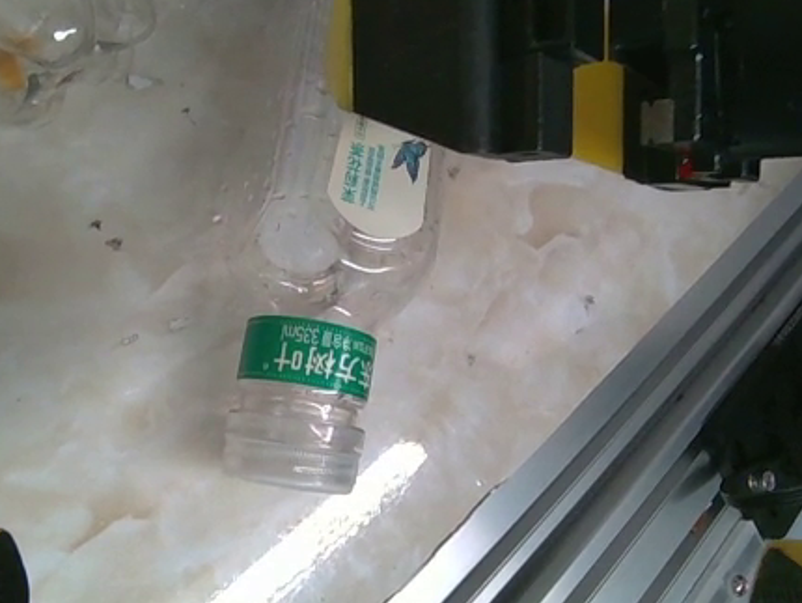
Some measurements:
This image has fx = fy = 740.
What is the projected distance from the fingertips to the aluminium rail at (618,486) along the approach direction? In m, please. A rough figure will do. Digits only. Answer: 0.19
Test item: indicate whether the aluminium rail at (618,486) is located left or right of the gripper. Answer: right
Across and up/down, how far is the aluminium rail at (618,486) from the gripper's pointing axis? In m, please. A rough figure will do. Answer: 0.10 to the right / 0.14 down
